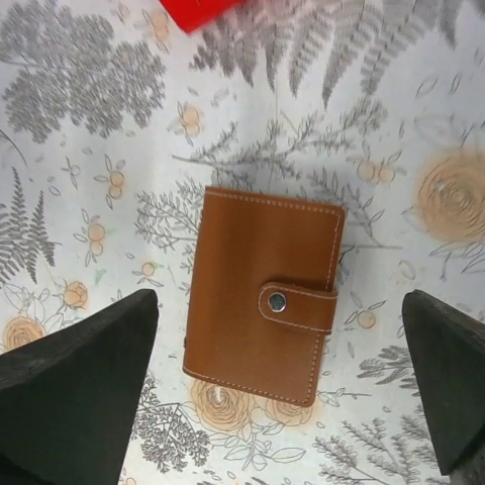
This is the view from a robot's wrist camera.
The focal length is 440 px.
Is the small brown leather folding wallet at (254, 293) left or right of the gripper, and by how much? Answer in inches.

Best guess: 0.5 inches left.

